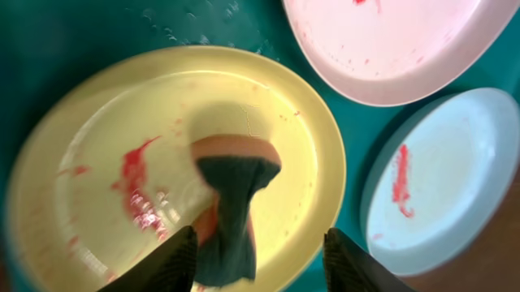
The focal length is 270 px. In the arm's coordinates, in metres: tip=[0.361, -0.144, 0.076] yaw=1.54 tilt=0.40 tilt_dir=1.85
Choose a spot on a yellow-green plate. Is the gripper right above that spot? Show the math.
Yellow-green plate: pixel (187, 93)
Spot straight below the gripper: (220, 176)
Error right in the picture ≈ -0.011 m
Error up in the picture ≈ 0.042 m
Picture right, in the arm's axes = (cos(yaw), sin(yaw)) = (cos(1.54), sin(1.54)) = (0.031, 1.000)
Picture up, in the arm's axes = (-sin(yaw), cos(yaw)) = (-1.000, 0.031)
Move = error right × picture right + error up × picture up = -0.011 × (0.031, 1.000) + 0.042 × (-1.000, 0.031) = (-0.042, -0.010) m
Goal = tip + move = (0.361, -0.144) + (-0.042, -0.010) = (0.319, -0.154) m
Distance to move = √((-0.042)² + (-0.010)²) = 0.043 m
Lined up (within 0.02 m)? 0.043 ≥ 0.02, so no
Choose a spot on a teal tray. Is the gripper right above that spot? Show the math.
Teal tray: pixel (67, 36)
Spot straight below the gripper: (220, 176)
Error right in the picture ≈ -0.063 m
Error up in the picture ≈ 0.071 m
Picture right, in the arm's axes = (cos(yaw), sin(yaw)) = (cos(1.54), sin(1.54)) = (0.031, 1.000)
Picture up, in the arm's axes = (-sin(yaw), cos(yaw)) = (-1.000, 0.031)
Move = error right × picture right + error up × picture up = -0.063 × (0.031, 1.000) + 0.071 × (-1.000, 0.031) = (-0.073, -0.061) m
Goal = tip + move = (0.361, -0.144) + (-0.073, -0.061) = (0.288, -0.205) m
Distance to move = √((-0.073)² + (-0.061)²) = 0.095 m
Lined up (within 0.02 m)? 0.095 ≥ 0.02, so no
